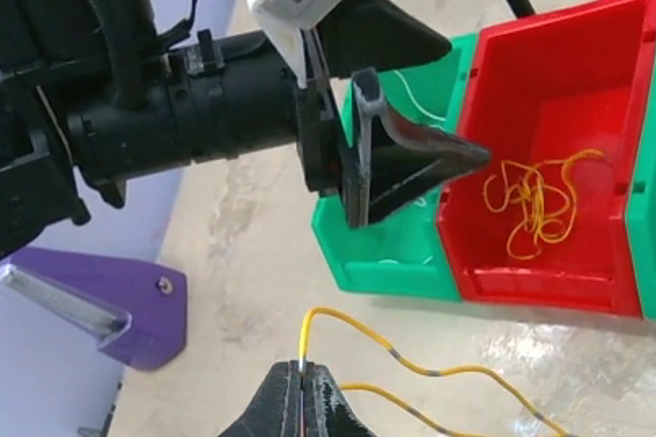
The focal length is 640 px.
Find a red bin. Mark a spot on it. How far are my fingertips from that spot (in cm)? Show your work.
Where the fingertips would meet: at (303, 377), depth ~ 14.9 cm
Red bin: at (559, 87), depth ~ 45.1 cm
Ahead = object depth - fingertip depth = 45.1 - 14.9 = 30.2 cm
Right of the fingertips ~ 17.8 cm
Down from the fingertips ~ -16.8 cm
Distance = sqrt(ahead**2 + right**2 + down**2) = sqrt(30.2**2 + 17.8**2 + (-16.8)**2) = 38.9 cm
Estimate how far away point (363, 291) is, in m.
0.514
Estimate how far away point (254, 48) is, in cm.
29.3
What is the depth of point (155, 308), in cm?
72.4
